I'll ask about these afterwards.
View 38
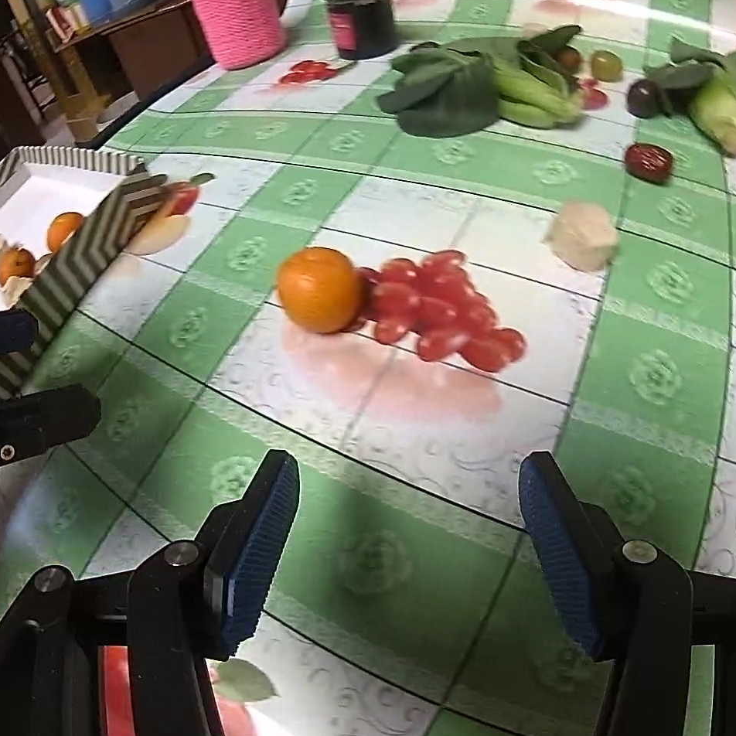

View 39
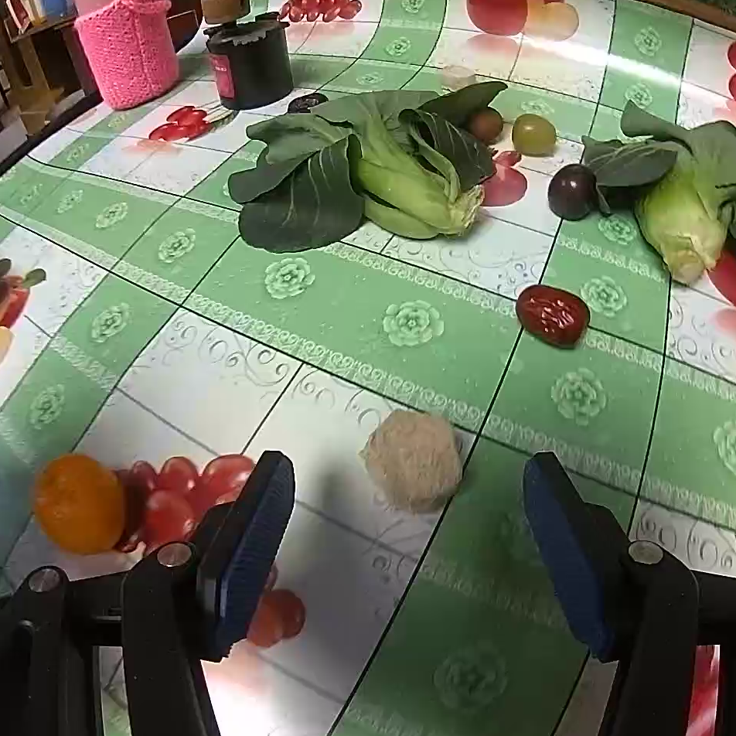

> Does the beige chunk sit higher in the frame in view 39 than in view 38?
no
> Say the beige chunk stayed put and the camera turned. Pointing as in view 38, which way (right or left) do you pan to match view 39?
right
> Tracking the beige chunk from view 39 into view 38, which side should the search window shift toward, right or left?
right
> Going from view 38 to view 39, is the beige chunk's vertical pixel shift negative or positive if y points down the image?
positive
